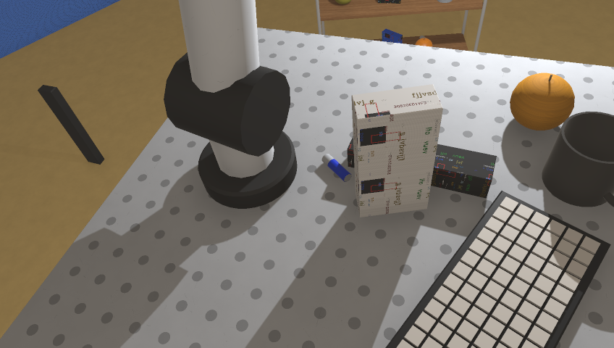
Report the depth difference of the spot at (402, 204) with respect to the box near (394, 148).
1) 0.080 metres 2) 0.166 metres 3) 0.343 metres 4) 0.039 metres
1
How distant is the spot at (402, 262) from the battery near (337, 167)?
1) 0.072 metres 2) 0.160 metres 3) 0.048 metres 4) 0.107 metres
2
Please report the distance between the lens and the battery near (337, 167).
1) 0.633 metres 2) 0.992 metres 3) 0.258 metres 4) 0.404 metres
1
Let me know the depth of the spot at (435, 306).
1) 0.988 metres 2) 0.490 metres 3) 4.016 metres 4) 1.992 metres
2
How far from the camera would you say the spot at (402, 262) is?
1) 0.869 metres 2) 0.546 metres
2
